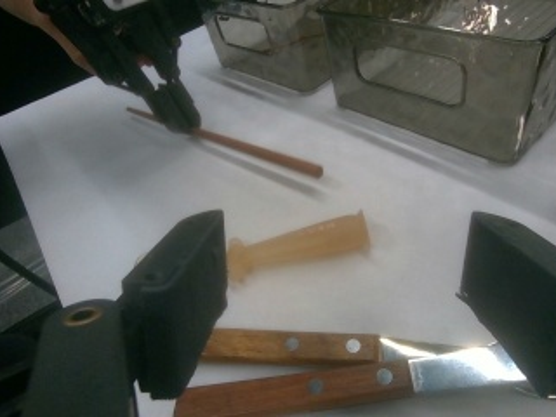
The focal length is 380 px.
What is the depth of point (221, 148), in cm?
30.5
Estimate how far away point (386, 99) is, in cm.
26.5
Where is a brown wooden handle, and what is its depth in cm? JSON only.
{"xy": [268, 346], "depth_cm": 16.4}
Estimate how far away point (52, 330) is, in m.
0.060
